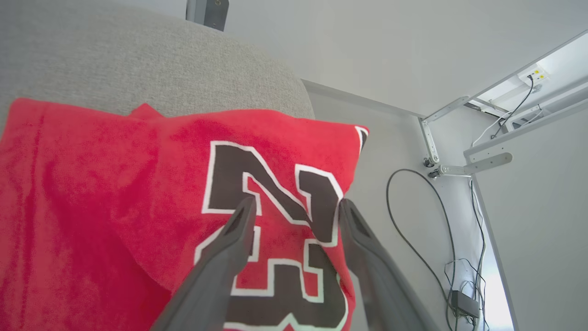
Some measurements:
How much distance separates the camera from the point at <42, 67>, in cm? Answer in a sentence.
The camera sees the point at <42, 67> at a depth of 17.7 cm.
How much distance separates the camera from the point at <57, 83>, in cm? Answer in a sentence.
The camera sees the point at <57, 83> at a depth of 17.8 cm.
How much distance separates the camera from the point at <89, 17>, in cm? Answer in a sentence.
The camera sees the point at <89, 17> at a depth of 21.8 cm.
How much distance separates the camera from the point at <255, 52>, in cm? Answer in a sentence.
The camera sees the point at <255, 52> at a depth of 33.5 cm.
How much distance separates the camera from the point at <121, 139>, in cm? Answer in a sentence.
The camera sees the point at <121, 139> at a depth of 16.1 cm.
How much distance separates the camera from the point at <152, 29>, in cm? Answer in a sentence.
The camera sees the point at <152, 29> at a depth of 25.1 cm.
